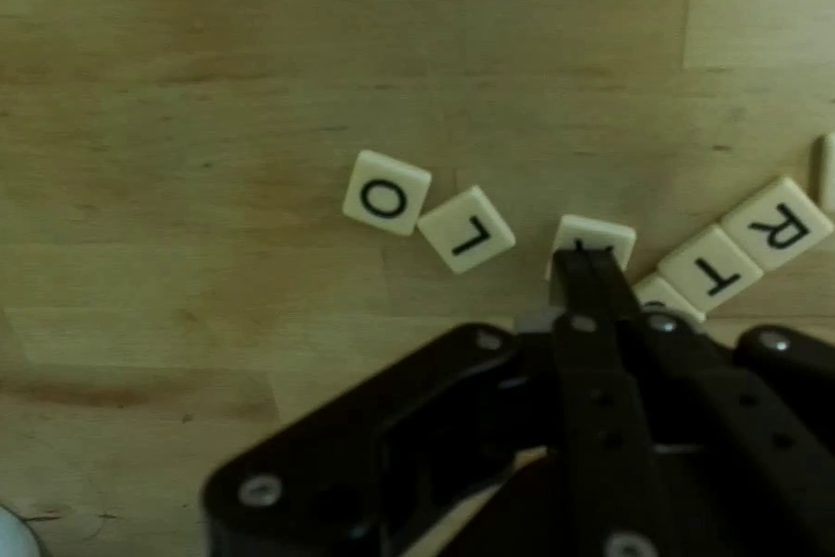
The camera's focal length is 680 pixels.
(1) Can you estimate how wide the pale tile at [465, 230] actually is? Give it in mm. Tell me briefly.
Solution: Side to side, the width of the pale tile at [465, 230] is about 19 mm.
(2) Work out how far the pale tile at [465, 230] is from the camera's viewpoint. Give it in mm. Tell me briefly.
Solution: From where the picture was taken, the pale tile at [465, 230] is about 171 mm away.
